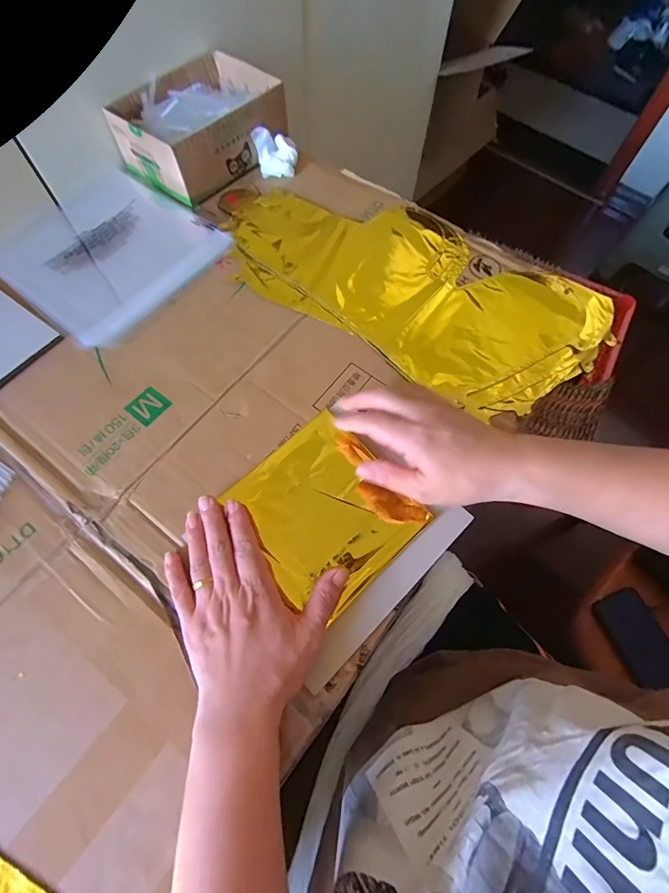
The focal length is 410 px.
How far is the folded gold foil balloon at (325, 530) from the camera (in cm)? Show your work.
Edge pixels: (262, 461), (378, 575)
Real size ≈ 14.2 cm
Size in the image = √((378 − 262)² + (575 − 461)²) = 163 px
Depth = focal length × real size ÷ size in the image = 410 × 14.2 ÷ 163 = 35.7 cm
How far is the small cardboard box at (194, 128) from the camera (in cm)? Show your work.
Edge pixels: (126, 167), (282, 83)
Real size ≈ 22.7 cm
Size in the image = √((282 − 126)² + (167 − 83)²) = 177 px
Depth = focal length × real size ÷ size in the image = 410 × 22.7 ÷ 177 = 52.6 cm
